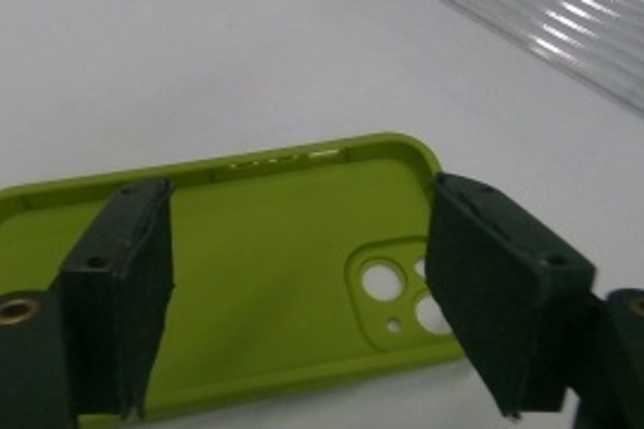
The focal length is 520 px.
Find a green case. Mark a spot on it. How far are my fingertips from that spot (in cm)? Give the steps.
Where the fingertips would meet: at (293, 218), depth ≈ 11.4 cm
Green case: at (299, 220), depth ≈ 17.4 cm
Ahead = object depth − fingertip depth = 17.4 − 11.4 = 6.0 cm
Right of the fingertips ≈ 0.7 cm
Down from the fingertips ≈ 0.5 cm
Distance = √(ahead² + right² + down²) = √(6.0² + 0.7² + 0.5²) = 6.1 cm
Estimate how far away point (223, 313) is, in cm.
15.6
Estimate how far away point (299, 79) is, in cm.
21.2
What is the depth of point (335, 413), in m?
0.14
